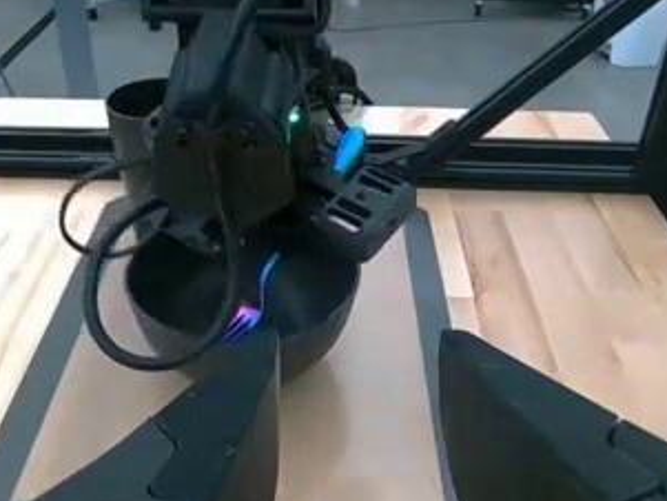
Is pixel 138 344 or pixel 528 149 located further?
pixel 528 149

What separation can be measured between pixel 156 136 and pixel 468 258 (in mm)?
370

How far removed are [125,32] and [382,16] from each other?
4.507 ft

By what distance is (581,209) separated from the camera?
67.9cm

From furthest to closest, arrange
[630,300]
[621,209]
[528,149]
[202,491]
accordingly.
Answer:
[528,149]
[621,209]
[630,300]
[202,491]

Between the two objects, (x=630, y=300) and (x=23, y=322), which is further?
(x=630, y=300)

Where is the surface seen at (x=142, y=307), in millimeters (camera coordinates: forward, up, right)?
(442, -35, -119)

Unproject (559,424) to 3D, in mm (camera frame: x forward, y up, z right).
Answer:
(74, -18, 23)

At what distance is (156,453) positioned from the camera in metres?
0.068

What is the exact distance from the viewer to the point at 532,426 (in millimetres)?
74

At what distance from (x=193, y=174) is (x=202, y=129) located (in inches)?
1.01

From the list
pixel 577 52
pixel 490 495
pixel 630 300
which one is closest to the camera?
pixel 490 495

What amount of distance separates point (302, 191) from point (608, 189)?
1.340ft

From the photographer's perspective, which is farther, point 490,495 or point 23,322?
point 23,322

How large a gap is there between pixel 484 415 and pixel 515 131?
74.7 cm

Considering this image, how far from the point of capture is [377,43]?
350.7 centimetres

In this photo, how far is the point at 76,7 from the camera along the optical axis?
218.7cm

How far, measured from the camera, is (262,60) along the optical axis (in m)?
0.306

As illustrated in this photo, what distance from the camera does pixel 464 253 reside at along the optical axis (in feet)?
2.013

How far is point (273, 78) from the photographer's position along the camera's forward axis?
0.307 m

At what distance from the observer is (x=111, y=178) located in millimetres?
691

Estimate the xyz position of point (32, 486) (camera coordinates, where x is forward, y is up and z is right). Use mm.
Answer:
(405, -136, -174)

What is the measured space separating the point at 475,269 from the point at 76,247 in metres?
0.332
